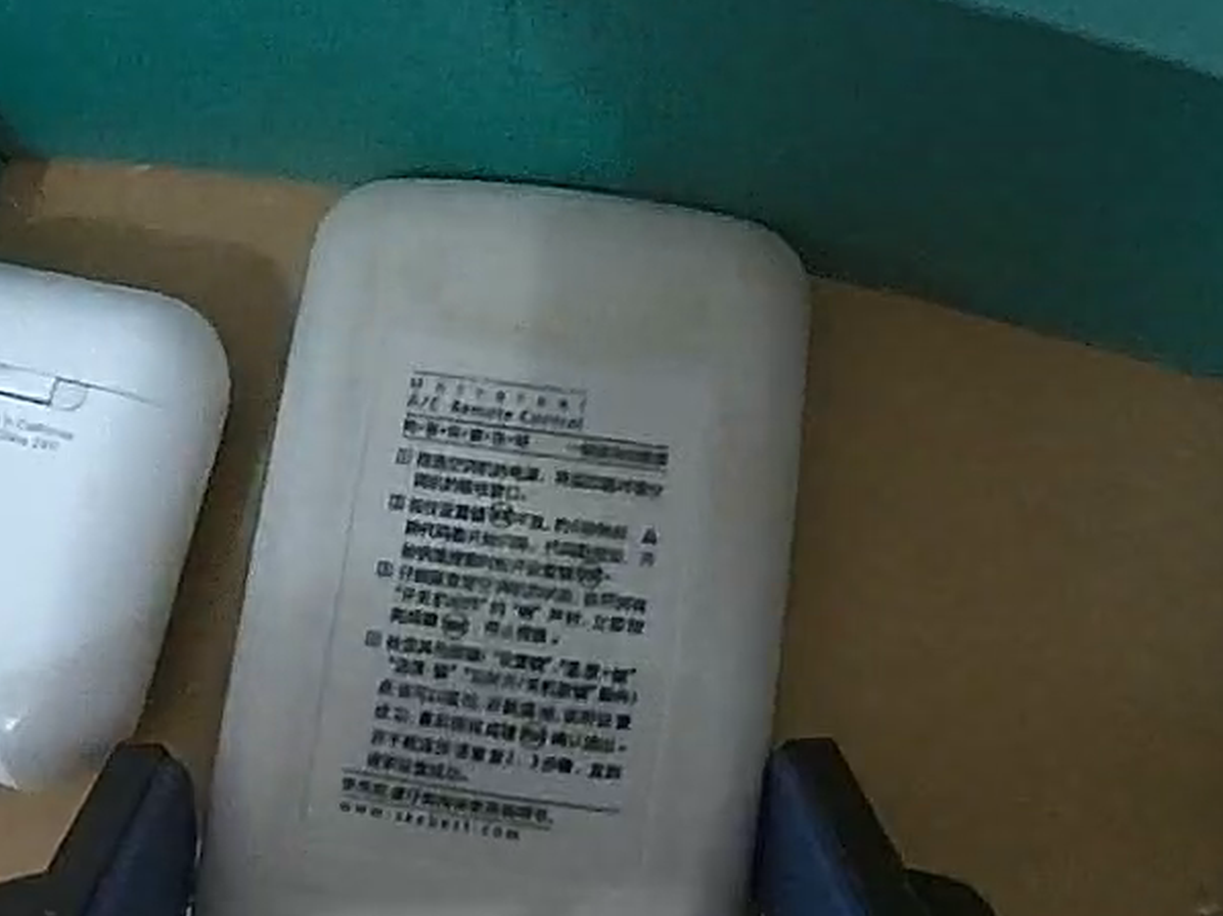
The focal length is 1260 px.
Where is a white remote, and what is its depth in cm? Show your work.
Pixel: (504, 708)
Edge pixels: (213, 757), (752, 854)
Apparent span = √((752 - 213)² + (854 - 757)²) = 548 px
Real span ≈ 4.7 cm
Distance from the camera = focal length × real span / apparent span = 1260 × 4.7 / 548 = 10.8 cm
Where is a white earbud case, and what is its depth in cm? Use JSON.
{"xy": [13, 524], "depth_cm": 11.2}
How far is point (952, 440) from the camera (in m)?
0.12
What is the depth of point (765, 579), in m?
0.10
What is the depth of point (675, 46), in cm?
9.7
